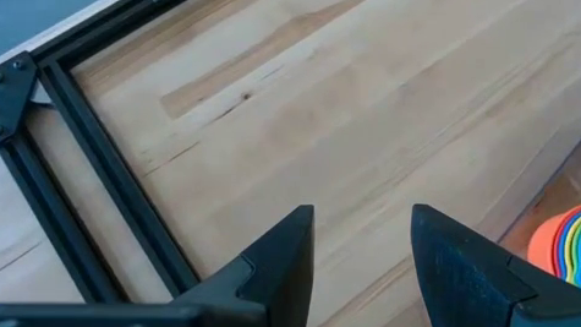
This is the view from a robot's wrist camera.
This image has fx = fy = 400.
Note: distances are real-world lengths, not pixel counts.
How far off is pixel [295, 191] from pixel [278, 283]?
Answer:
The distance is about 0.280 metres.
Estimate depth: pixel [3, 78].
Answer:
Maybe 0.354 metres.
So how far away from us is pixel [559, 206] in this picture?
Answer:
Pixel [559, 206] sits about 0.326 metres away.
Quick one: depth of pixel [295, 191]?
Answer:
Around 0.344 metres.
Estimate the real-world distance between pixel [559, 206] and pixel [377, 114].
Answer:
0.180 metres
